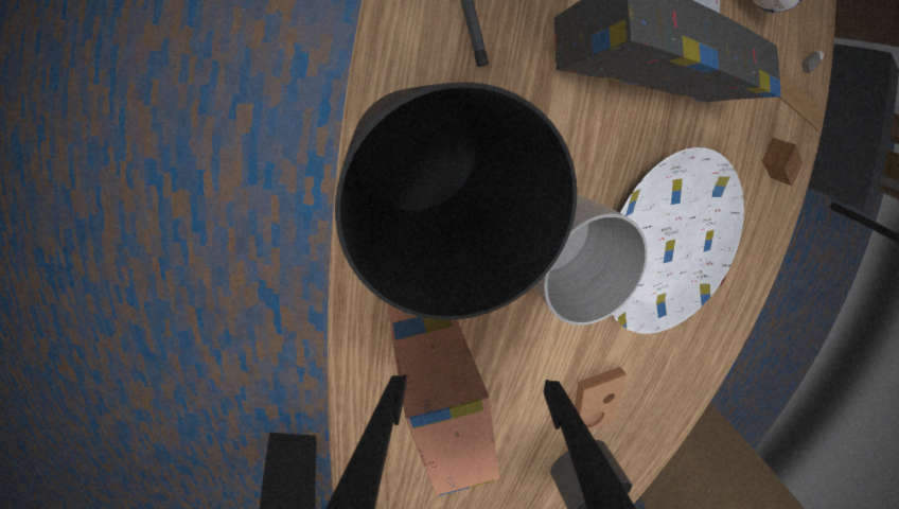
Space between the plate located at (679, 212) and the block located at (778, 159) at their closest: 7 cm
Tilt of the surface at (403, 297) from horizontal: 90 degrees
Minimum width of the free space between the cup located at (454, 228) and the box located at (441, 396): 6 cm
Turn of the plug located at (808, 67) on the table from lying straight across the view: 34 degrees
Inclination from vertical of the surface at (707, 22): 79 degrees
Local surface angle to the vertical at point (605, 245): 4 degrees
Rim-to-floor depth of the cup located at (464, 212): 13 cm
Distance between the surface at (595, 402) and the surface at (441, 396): 28 cm
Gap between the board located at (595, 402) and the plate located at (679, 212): 6 cm
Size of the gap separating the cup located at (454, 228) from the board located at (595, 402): 26 cm
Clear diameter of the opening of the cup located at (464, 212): 9 cm
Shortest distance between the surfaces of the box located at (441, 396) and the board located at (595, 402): 15 cm
